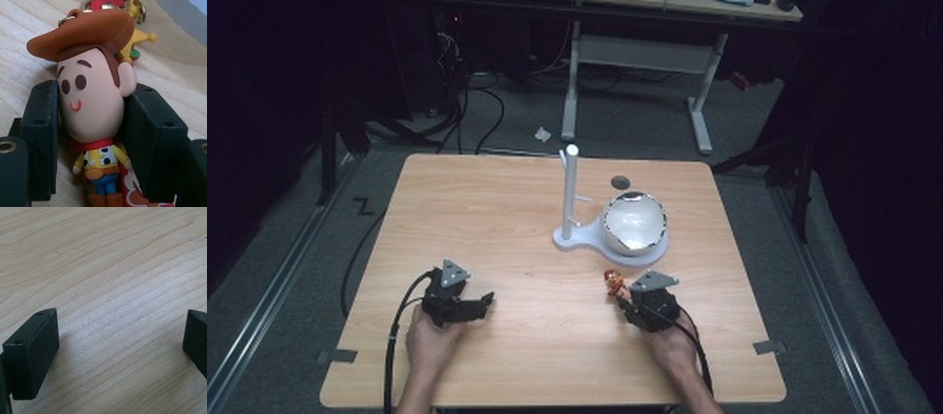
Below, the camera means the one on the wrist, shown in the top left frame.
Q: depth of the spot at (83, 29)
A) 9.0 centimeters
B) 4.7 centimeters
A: A
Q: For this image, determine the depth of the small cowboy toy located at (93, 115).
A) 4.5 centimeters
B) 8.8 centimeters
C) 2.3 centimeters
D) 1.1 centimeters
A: B
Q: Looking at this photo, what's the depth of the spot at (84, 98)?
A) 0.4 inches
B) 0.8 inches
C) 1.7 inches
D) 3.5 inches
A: D
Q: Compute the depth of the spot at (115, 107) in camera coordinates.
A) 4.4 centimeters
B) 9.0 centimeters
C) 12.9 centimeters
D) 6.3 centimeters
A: B
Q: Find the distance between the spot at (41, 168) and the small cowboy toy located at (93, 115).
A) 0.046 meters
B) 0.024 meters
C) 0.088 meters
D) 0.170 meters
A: B
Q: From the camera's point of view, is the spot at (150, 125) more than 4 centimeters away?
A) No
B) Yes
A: B
